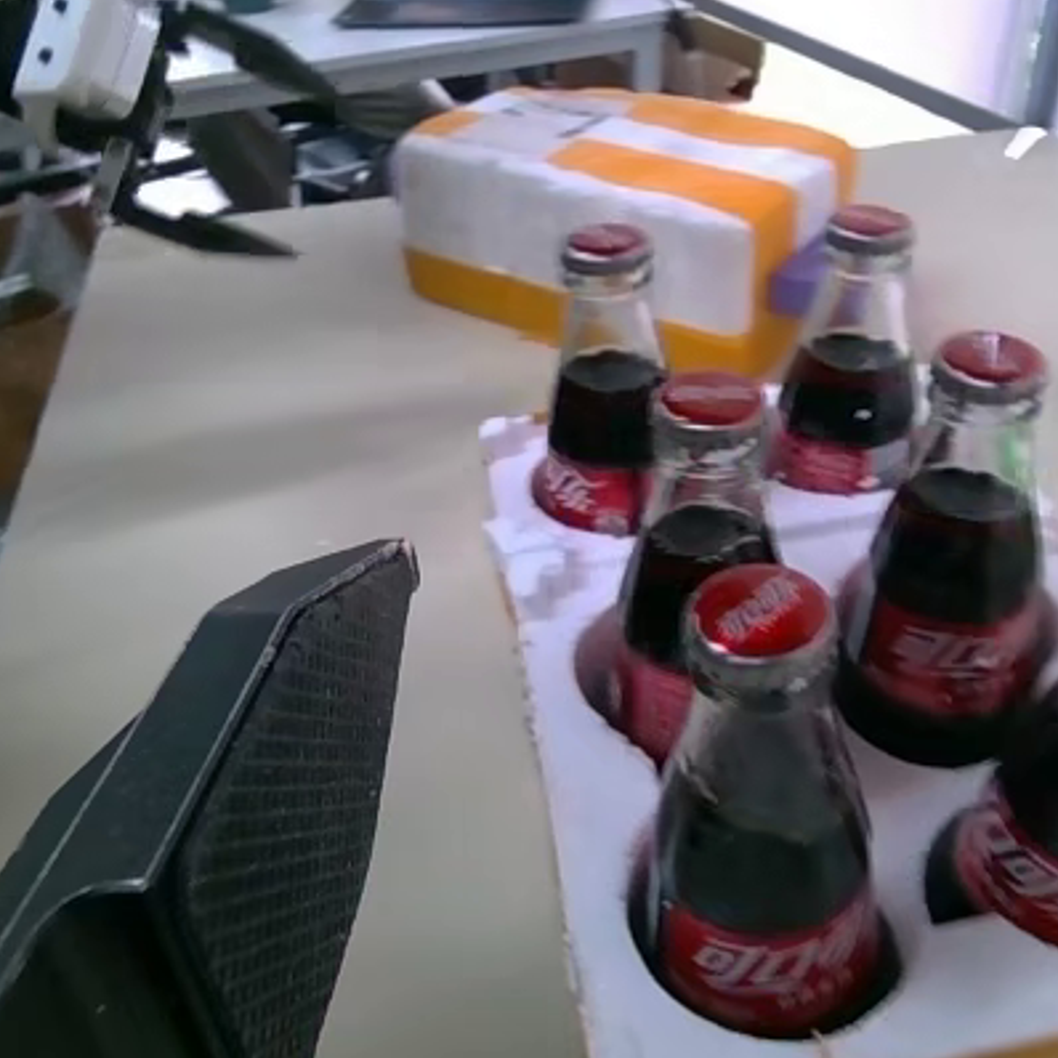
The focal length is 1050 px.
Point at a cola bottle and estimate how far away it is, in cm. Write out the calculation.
Position in the image: (594, 471)
Endpoints: (585, 531), (624, 225)
Apparent size = sqrt((624 - 585)^2 + (531 - 225)^2) = 308 px
Actual size: about 10.2 cm
Depth = focal length * actual size / apparent size = 1050 * 10.2 / 308 = 34.8 cm
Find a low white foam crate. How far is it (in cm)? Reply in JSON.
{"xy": [984, 990], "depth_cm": 21.3}
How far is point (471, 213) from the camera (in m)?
0.633
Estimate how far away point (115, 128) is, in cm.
45.3
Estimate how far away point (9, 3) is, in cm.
43.2
